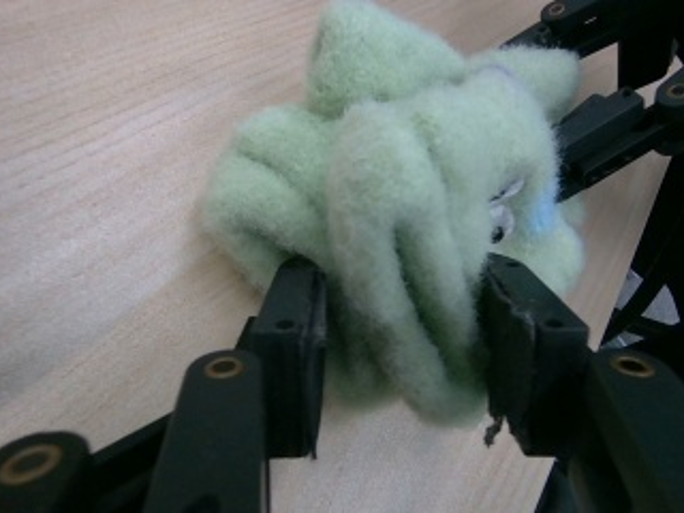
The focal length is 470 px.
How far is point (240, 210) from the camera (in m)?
0.088
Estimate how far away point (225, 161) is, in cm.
10.4
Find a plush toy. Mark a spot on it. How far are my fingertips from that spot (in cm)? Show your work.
Where the fingertips would meet: pixel (400, 287), depth ≈ 11.4 cm
Plush toy: pixel (385, 178), depth ≈ 7.6 cm
Forward = object depth - fingertip depth = 7.6 - 11.4 = -3.8 cm
Right of the fingertips ≈ -0.6 cm
Down from the fingertips ≈ -2.0 cm
Total distance = sqrt(forward^2 + right^2 + down^2) = sqrt((-3.8)^2 + (-0.6)^2 + (-2.0)^2) = 4.3 cm
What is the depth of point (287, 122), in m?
0.091
